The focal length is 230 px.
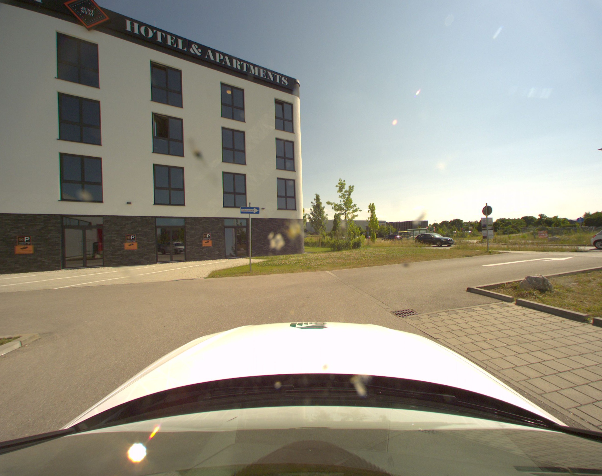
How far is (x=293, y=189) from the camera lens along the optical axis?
62.2 ft

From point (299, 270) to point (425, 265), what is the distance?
542 centimetres

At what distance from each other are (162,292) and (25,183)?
1186cm

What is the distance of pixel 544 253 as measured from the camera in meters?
11.8

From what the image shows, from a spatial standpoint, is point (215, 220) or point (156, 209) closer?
point (156, 209)

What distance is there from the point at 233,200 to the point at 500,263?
1558cm

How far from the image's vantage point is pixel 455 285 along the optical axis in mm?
6242

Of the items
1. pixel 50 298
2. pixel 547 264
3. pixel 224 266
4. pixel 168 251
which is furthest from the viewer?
pixel 168 251

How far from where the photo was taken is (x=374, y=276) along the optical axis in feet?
26.1

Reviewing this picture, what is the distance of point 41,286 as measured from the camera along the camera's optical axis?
25.0 ft

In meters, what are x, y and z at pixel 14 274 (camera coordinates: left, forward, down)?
(14.06, 10.88, 1.79)

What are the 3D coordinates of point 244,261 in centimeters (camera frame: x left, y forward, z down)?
(382, 1425, 153)

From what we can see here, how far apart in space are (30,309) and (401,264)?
11.9m

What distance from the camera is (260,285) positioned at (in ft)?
22.8

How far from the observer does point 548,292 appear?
5.11m

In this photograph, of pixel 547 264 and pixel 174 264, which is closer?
pixel 547 264

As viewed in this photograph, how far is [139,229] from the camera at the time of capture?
13.4 m

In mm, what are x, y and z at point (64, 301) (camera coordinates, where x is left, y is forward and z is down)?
(5970, 5581, 1593)

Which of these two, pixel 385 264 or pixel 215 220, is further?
pixel 215 220

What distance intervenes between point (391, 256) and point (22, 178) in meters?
19.4

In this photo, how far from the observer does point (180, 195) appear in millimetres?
14874

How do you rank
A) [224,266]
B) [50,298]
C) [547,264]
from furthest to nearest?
[224,266], [547,264], [50,298]

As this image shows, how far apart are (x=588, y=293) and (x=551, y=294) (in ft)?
2.47
